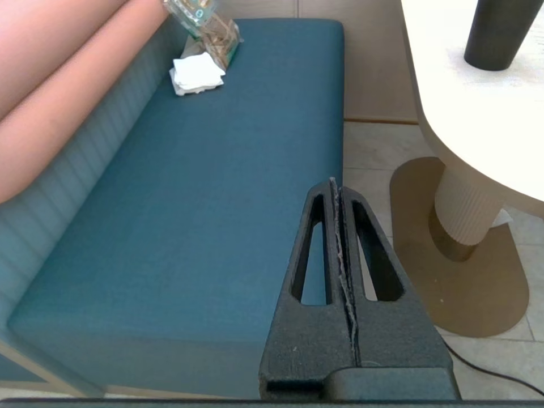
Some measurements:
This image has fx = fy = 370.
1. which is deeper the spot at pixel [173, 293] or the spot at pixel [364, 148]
The spot at pixel [364, 148] is the farther one.
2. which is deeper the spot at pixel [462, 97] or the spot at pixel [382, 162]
The spot at pixel [382, 162] is the farther one.
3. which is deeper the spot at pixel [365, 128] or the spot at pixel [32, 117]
The spot at pixel [365, 128] is the farther one.
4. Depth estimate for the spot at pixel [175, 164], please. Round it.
That's 0.80 m.
